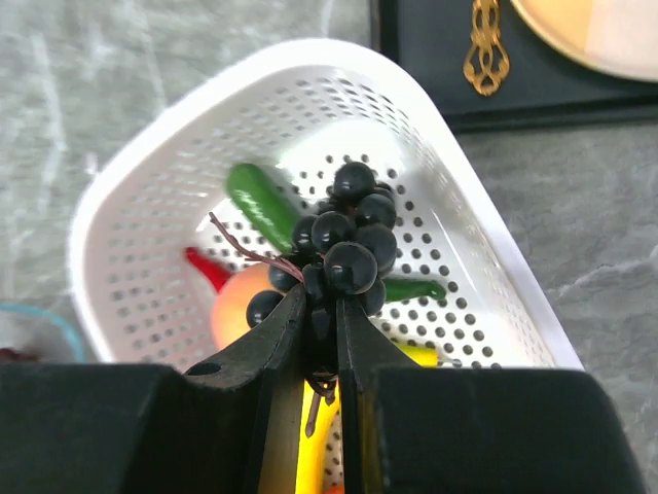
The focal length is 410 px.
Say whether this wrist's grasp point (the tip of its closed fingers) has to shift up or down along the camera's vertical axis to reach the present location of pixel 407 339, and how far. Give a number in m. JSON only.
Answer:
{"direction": "down", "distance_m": 0.046}

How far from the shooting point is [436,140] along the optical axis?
0.178 m

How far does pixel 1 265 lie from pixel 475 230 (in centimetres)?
44.0

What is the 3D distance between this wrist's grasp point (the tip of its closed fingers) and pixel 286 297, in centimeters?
2.4

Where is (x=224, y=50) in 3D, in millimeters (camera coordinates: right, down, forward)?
(-82, -142, 293)

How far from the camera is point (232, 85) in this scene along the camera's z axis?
199mm

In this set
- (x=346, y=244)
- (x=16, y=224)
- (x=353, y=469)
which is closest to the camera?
(x=353, y=469)

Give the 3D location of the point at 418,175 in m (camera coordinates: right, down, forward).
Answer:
(0.052, -0.044, 0.257)

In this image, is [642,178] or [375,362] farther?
[642,178]

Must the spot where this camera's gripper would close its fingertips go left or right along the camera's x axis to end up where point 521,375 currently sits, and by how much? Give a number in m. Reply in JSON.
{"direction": "right", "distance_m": 0.021}

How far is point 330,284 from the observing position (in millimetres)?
141

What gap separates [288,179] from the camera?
0.940 feet

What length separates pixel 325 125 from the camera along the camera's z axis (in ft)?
0.869

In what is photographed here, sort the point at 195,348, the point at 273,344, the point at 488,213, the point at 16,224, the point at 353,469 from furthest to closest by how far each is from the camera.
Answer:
the point at 16,224 > the point at 195,348 > the point at 488,213 > the point at 273,344 > the point at 353,469

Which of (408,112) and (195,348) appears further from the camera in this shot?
(195,348)

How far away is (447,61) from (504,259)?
142mm

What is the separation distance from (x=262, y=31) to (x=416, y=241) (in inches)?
7.19

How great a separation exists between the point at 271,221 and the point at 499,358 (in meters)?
0.172

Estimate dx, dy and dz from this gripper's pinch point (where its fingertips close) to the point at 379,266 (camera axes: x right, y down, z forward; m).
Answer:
(0.022, -0.010, 0.003)

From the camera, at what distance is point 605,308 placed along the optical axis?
243mm

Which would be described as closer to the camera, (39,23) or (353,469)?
(353,469)

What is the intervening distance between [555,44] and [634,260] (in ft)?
0.436

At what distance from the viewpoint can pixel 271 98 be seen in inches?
8.57

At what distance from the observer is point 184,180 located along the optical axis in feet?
0.882

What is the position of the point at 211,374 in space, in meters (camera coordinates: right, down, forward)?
(-0.022, 0.023, 0.070)

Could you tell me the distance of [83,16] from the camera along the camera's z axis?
1.068 feet

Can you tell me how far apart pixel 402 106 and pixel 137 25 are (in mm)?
250
